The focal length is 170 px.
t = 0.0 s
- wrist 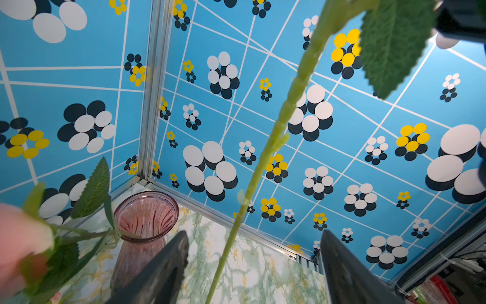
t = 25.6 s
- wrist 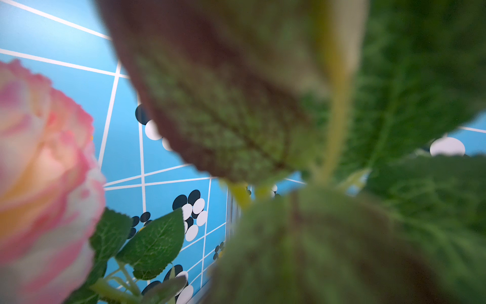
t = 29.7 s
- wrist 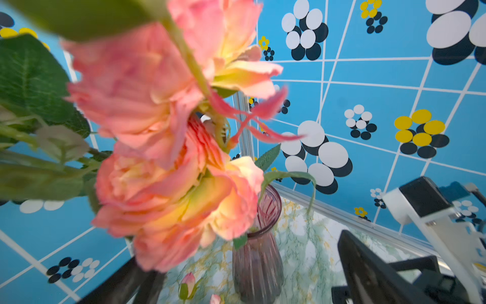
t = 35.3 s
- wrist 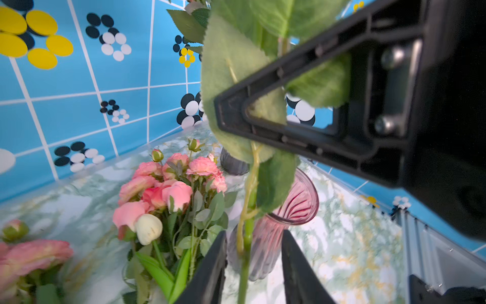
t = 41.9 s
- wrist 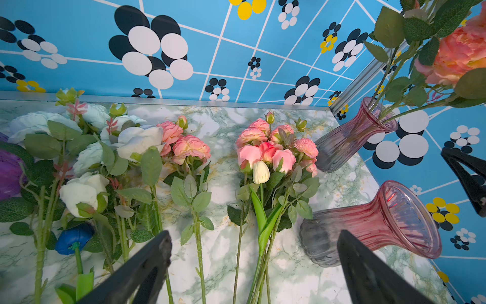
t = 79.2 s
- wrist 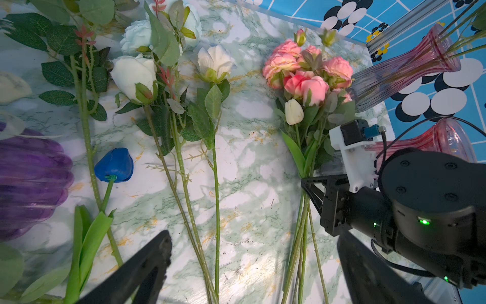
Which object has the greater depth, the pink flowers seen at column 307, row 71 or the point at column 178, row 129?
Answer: pink flowers seen at column 307, row 71
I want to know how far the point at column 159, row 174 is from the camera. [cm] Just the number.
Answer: 25.3
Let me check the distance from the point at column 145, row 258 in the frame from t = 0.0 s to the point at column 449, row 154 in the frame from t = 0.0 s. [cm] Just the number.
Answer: 74.4
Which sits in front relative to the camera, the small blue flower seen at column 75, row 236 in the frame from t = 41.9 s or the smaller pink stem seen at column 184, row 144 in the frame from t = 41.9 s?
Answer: small blue flower
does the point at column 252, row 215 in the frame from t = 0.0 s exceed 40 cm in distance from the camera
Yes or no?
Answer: Yes
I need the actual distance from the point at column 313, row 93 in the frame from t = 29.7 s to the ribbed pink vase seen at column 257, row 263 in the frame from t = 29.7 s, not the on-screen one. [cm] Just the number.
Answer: 37.8
